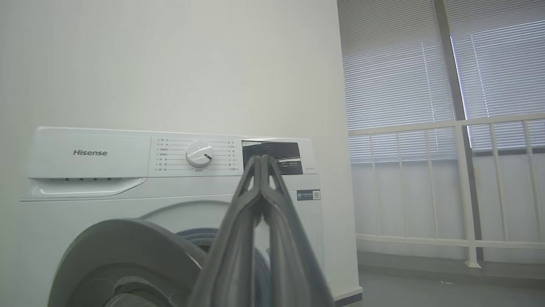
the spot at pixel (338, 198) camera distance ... 127.6cm
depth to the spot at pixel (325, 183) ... 123.0cm
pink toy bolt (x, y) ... pink toy bolt not found
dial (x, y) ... (199, 154)
